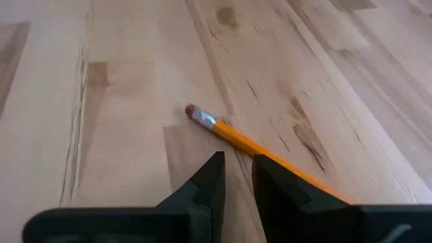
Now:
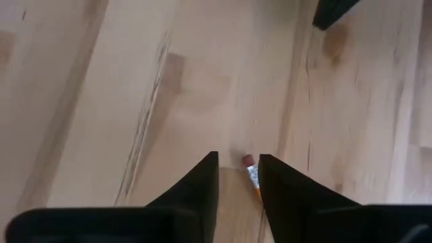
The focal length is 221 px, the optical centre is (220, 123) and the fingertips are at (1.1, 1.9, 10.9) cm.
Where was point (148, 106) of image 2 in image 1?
[79, 105]
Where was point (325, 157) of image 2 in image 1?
[266, 83]
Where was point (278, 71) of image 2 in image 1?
[191, 44]
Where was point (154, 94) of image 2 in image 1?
[83, 94]
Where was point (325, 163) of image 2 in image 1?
[269, 88]
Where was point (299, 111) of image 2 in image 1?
[223, 61]
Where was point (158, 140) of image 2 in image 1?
[97, 127]
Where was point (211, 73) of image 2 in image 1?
[133, 63]
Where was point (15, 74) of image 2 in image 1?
out of view
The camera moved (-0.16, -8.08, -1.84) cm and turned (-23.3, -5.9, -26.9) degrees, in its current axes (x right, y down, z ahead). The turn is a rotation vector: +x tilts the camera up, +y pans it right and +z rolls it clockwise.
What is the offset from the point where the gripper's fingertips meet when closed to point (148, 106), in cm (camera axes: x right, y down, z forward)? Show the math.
Match in image 1: (79, 105)
Lens distortion: small
Corrected for the turn = (79, 105) rotated by (23.3, 5.9, 26.9) degrees = (134, -56)
Disparity in y = -56 - 106 = -162 px
Pixels from centre = -56 - 123 = -179 px
Depth = (focal length * move down - pixels from centre * move ahead) / disparity = (221 * (-8.08) - (-179) * (-1.84)) / (-162) = (-1785.68 - 329.36) / (-162) = -2115.04 / (-162) = 13.1 cm
Right of the camera = (x - centre x) * depth / focal length = (148 - 220) * 13.1 / 221 = -4.3 cm
Down from the camera = (y - centre y) * depth / focal length = (106 - 123) * 13.1 / 221 = -1.0 cm
From the fingertips = (right, down, depth) - fingertips = (-4.3, -1.0, 13.1) - (1.1, 1.9, 10.9) = (-5.4, -2.9, 2.2) cm
If I closed now, would that point be between the fingertips? no
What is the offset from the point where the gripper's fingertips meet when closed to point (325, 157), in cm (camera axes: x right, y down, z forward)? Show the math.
Match in image 1: (266, 83)
Lens distortion: small
Corrected for the turn = (266, 83) rotated by (23.3, 5.9, 26.9) degrees = (338, 16)
Disparity in y = 16 - 157 = -141 px
Pixels from centre = 16 - 123 = -107 px
Depth = (focal length * move down - pixels from centre * move ahead) / disparity = (221 * (-8.08) - (-107) * (-1.84)) / (-141) = (-1785.68 - 196.88) / (-141) = -1982.56 / (-141) = 14.1 cm
Right of the camera = (x - centre x) * depth / focal length = (325 - 220) * 14.1 / 221 = 6.7 cm
Down from the camera = (y - centre y) * depth / focal length = (157 - 123) * 14.1 / 221 = 2.2 cm
From the fingertips = (right, down, depth) - fingertips = (6.7, 2.2, 14.1) - (1.1, 1.9, 10.9) = (5.6, 0.3, 3.2) cm
If I closed now, would that point be between the fingertips? no
